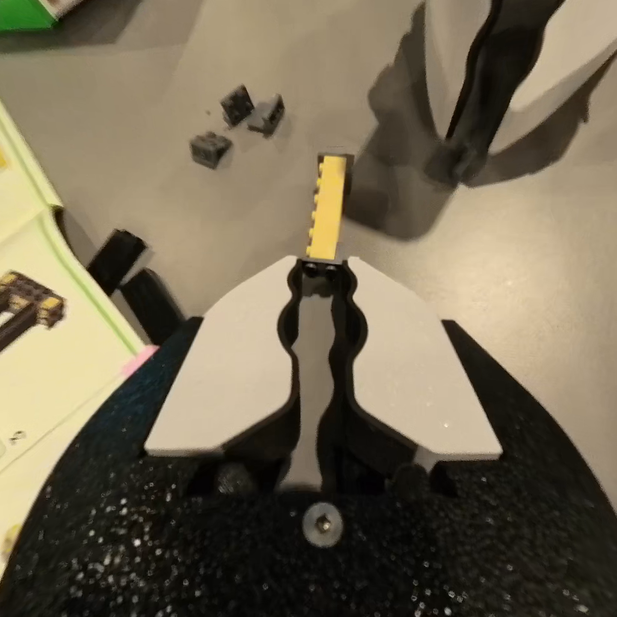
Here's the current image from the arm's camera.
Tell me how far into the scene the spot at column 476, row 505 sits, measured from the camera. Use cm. Around 5.7 cm
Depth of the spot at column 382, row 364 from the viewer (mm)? Around 82 mm
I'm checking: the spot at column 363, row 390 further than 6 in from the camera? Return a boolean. False
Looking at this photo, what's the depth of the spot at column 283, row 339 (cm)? Around 9.3 cm
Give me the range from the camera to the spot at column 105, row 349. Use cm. Around 15.9 cm
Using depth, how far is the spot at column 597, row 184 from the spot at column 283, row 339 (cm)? Around 15.1 cm
